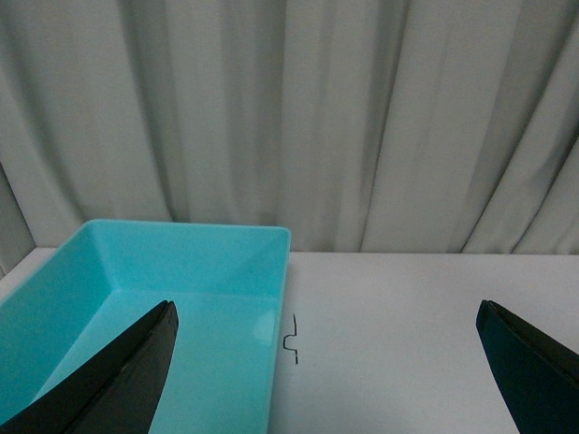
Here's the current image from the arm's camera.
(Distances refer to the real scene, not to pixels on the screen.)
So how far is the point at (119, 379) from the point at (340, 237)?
50.1 centimeters.
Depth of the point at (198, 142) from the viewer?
46.6 centimeters.
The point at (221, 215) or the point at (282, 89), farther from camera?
The point at (221, 215).
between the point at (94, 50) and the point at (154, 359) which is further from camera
The point at (94, 50).
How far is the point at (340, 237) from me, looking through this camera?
56.0 centimeters.
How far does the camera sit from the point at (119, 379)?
7.1 centimeters.
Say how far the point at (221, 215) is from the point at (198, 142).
11.1 centimeters.
